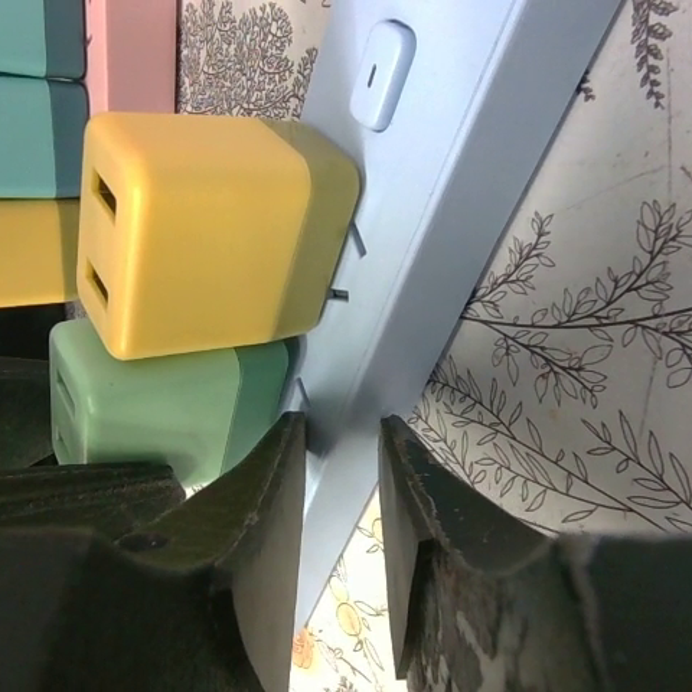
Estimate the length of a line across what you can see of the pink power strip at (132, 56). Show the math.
Real span ~ 3.0 cm
Edge pixels: (87, 56), (176, 56)
Span in pixels = 176 - 87 = 89 px
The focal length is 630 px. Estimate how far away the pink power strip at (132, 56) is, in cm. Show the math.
Depth = focal length * real span / span in pixels = 630 * 3.0 / 89 = 21.2 cm
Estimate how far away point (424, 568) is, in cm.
7.0
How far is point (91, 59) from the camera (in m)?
0.219
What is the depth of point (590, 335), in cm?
11.9
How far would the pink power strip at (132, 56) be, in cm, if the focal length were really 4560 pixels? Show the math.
Depth = focal length * real span / span in pixels = 4560 * 3.0 / 89 = 153.7 cm
